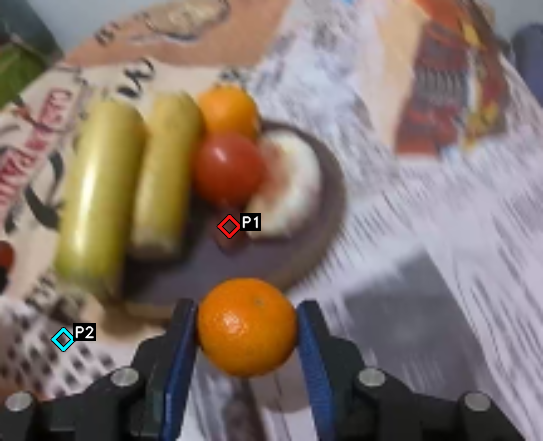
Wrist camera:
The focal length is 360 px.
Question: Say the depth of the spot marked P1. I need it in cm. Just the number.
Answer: 20.9

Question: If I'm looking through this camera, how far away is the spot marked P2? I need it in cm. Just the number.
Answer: 18.3

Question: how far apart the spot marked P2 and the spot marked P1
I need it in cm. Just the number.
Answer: 12.6

